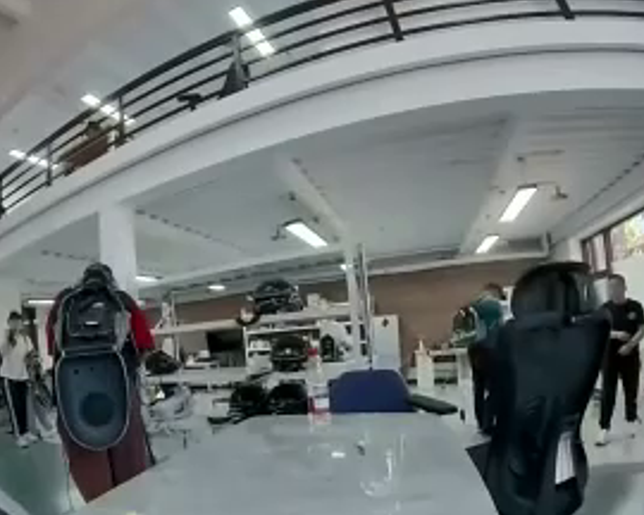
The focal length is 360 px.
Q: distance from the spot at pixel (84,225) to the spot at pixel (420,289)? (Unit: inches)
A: Somewhere around 173.8 in.
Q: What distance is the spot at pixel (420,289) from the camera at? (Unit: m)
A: Its depth is about 5.293 m.
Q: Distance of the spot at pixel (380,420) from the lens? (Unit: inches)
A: 39.5 in from the camera.
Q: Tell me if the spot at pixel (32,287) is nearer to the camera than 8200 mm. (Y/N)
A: Y.
